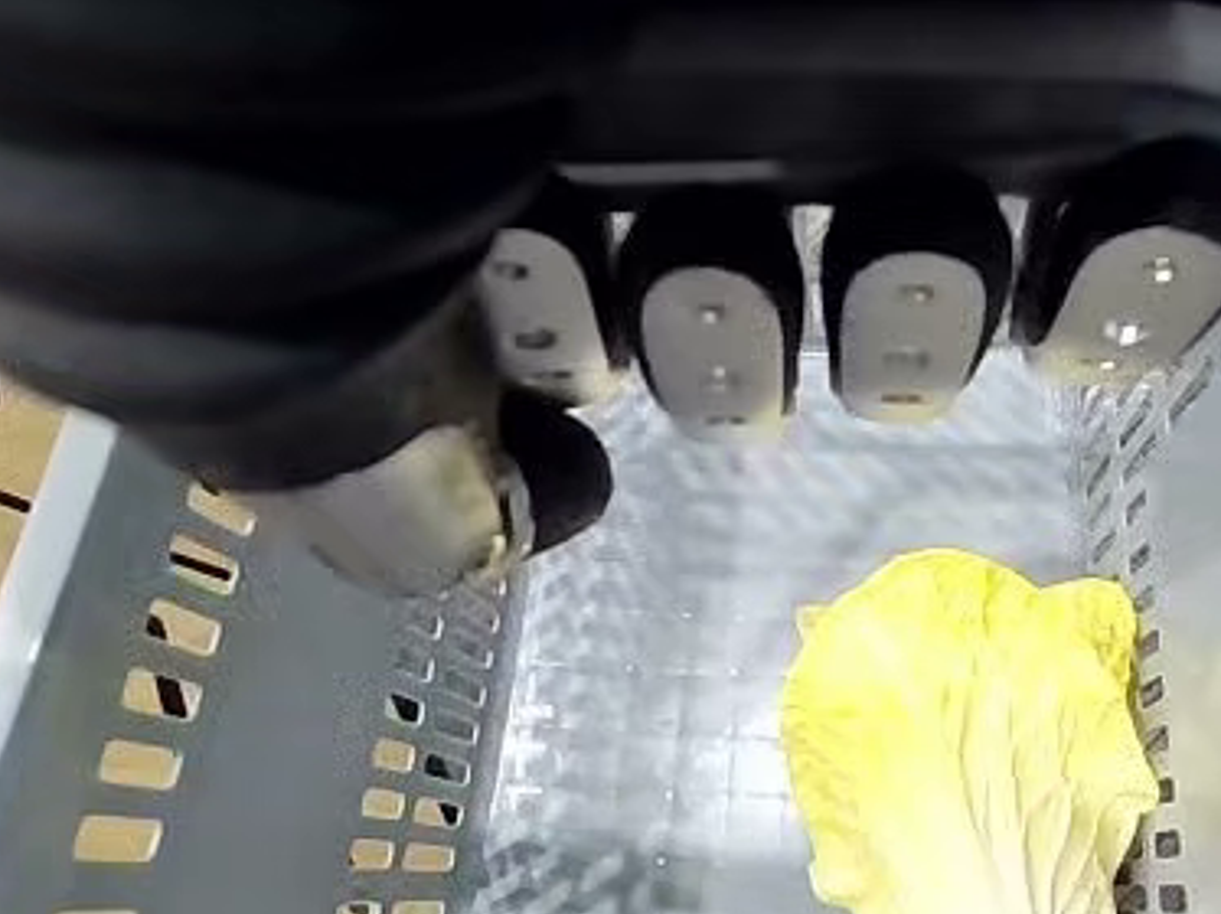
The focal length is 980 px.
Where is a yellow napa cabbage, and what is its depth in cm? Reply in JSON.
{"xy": [984, 840], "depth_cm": 24.2}
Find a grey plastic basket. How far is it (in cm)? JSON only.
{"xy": [135, 739], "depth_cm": 18.1}
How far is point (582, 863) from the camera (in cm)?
32.6
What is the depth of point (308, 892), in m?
0.24
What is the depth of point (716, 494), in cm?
36.8
